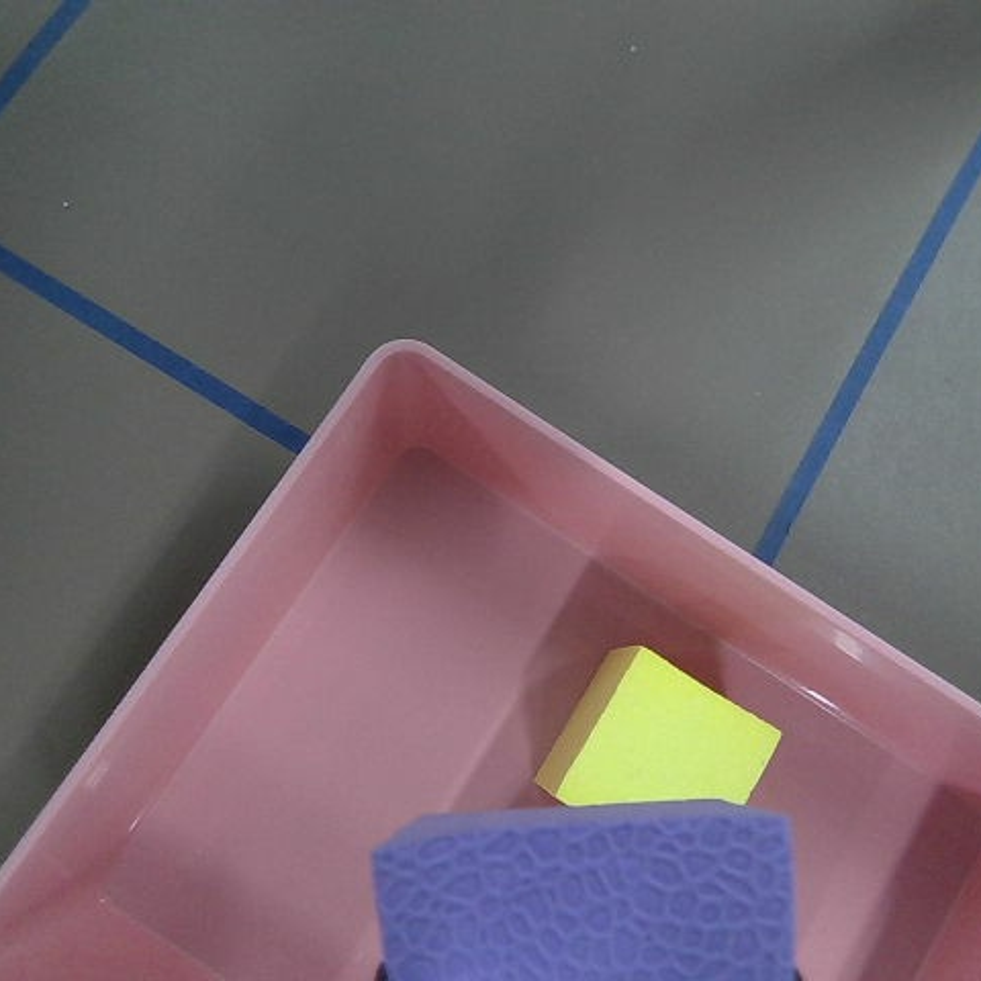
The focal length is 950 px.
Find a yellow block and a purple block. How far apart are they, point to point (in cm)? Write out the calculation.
Yellow block: at (648, 734), depth ~ 34.1 cm
Purple block: at (626, 890), depth ~ 12.7 cm
Offset across the image ~ 4.7 cm
Depth offset = 34.1 - 12.7 = 21.4 cm
Total distance = sqrt(offset across the image**2 + depth offset**2) = sqrt(4.7**2 + 21.4**2) = 21.9 cm
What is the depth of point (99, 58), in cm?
43.3
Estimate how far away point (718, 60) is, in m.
0.458
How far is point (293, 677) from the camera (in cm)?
39.2
